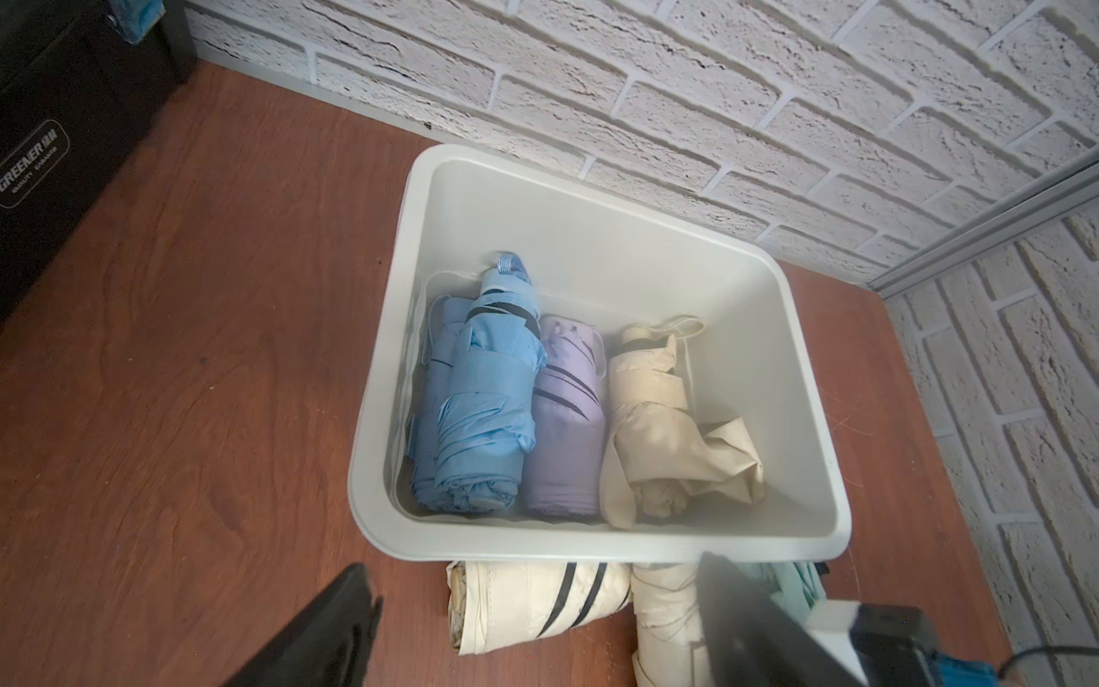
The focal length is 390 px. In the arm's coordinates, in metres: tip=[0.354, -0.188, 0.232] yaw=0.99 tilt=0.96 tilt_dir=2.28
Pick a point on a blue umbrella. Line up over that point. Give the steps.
Blue umbrella: at (486, 425)
Spot straight below the gripper: (474, 564)
Error right in the picture ~ 0.012 m
Error up in the picture ~ 0.068 m
Picture right, in the arm's axes = (cos(yaw), sin(yaw)) = (cos(0.99), sin(0.99)) = (0.549, 0.836)
Picture up, in the arm's axes = (-sin(yaw), cos(yaw)) = (-0.836, 0.549)
Move = error right * picture right + error up * picture up = 0.012 * (0.549, 0.836) + 0.068 * (-0.836, 0.549) = (-0.050, 0.047) m
New position = tip + move = (0.354, -0.188) + (-0.050, 0.047) = (0.304, -0.141) m
Length of the move = sqrt((-0.050)**2 + 0.047**2) = 0.069 m
Lined up before the move (within 0.02 m)? 0.069 >= 0.02, so no
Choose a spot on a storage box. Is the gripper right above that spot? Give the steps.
Storage box: at (620, 263)
Spot straight below the gripper: (474, 564)
Error right in the picture ~ 0.118 m
Error up in the picture ~ 0.208 m
Picture right, in the arm's axes = (cos(yaw), sin(yaw)) = (cos(0.99), sin(0.99)) = (0.549, 0.836)
Picture up, in the arm's axes = (-sin(yaw), cos(yaw)) = (-0.836, 0.549)
Move = error right * picture right + error up * picture up = 0.118 * (0.549, 0.836) + 0.208 * (-0.836, 0.549) = (-0.109, 0.213) m
New position = tip + move = (0.354, -0.188) + (-0.109, 0.213) = (0.245, 0.025) m
Length of the move = sqrt((-0.109)**2 + 0.213**2) = 0.239 m
Lined up (within 0.02 m)? 0.239 >= 0.02, so no
